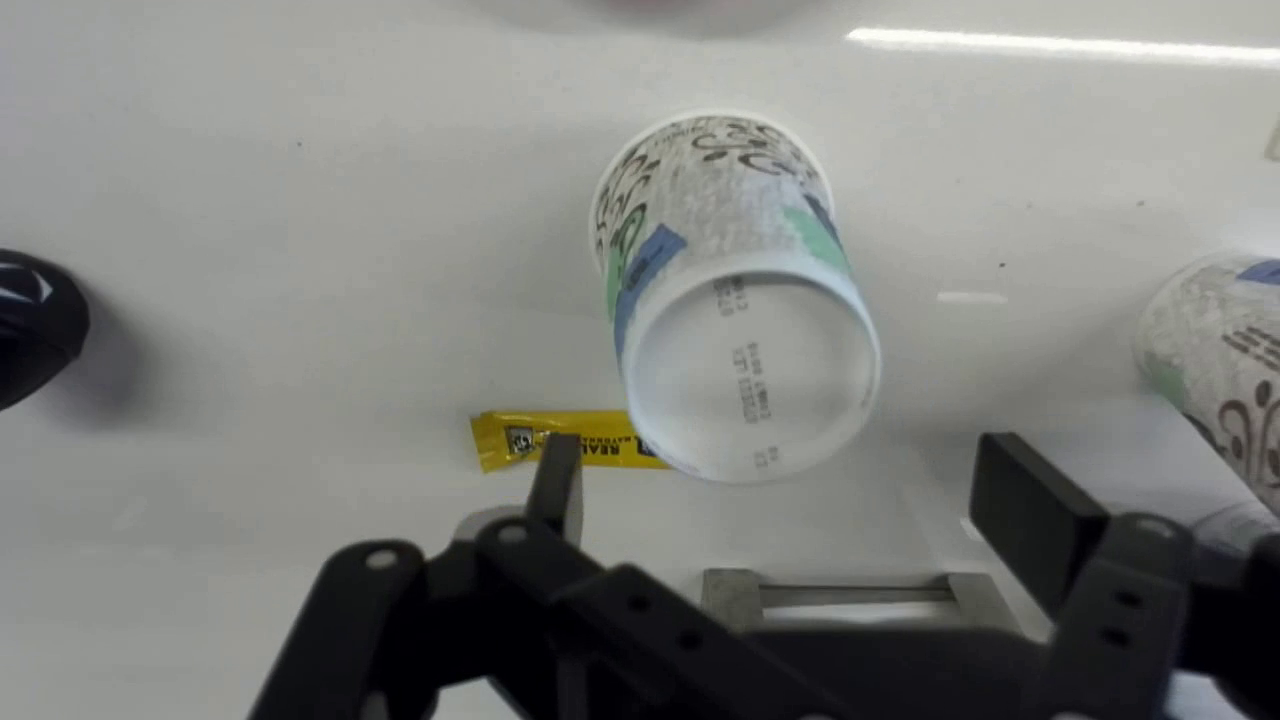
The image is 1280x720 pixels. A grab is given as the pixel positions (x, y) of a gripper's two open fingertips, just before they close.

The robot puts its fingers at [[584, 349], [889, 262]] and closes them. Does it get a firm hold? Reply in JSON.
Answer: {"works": true}

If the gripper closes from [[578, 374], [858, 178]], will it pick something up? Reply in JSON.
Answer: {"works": true}

